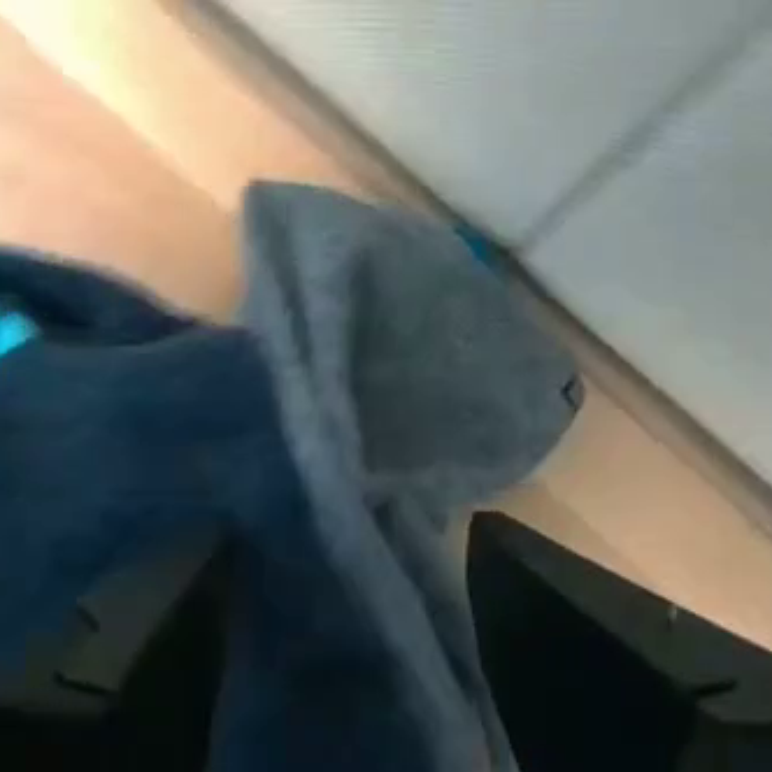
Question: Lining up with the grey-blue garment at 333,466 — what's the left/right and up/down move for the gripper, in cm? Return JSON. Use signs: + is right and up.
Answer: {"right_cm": -0.3, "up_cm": 0.7}

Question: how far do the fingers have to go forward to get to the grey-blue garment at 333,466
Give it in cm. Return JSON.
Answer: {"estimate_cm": 1.3}

